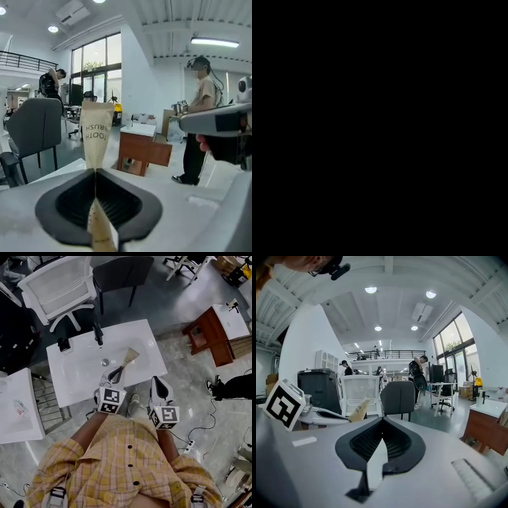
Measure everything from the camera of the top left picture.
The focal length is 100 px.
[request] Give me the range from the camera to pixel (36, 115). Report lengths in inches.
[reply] About 18.7 inches
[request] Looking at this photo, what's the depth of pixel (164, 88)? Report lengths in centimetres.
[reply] About 344.1 centimetres
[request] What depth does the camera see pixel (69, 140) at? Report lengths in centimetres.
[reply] About 194.7 centimetres
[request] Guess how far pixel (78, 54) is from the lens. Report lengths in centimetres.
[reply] About 433.3 centimetres
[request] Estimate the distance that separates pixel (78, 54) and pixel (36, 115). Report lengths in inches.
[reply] About 224.9 inches
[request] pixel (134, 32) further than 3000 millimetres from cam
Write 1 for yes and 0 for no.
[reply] 0
